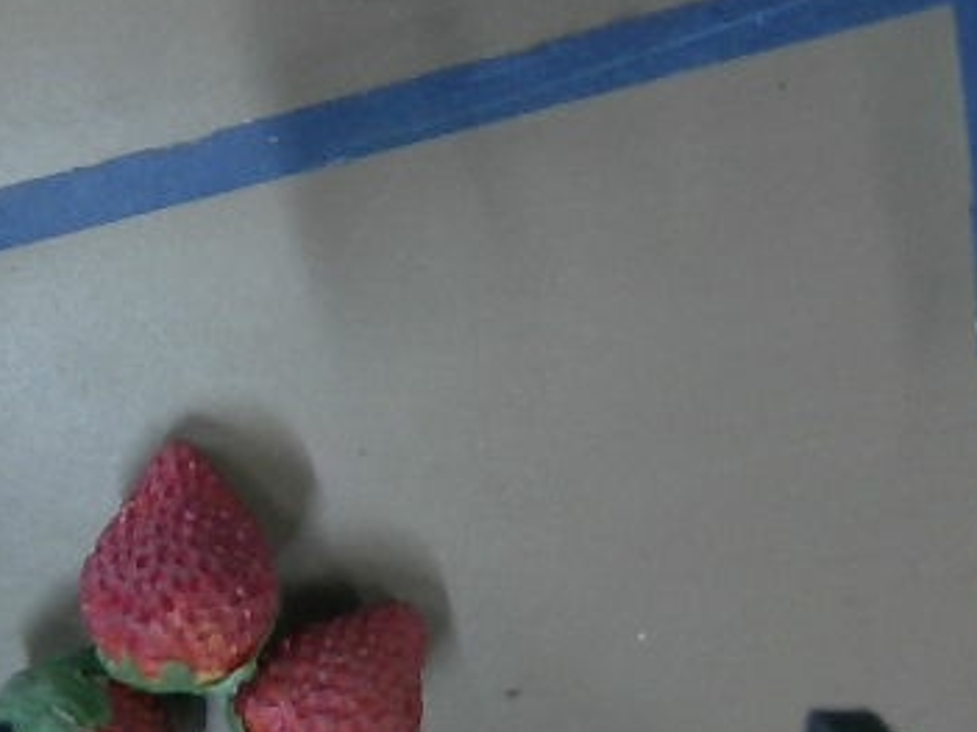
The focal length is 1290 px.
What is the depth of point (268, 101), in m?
0.197
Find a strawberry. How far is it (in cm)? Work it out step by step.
Pixel: (179, 597)
Edge pixels: (123, 680), (242, 505)
Size in pixels = √((242 - 123)² + (680 - 505)²) = 212 px
Actual size ≈ 3.3 cm
Distance from the camera = focal length · actual size / size in pixels = 1290 · 3.3 / 212 = 20.1 cm
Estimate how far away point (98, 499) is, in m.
0.224
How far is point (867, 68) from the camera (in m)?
0.192
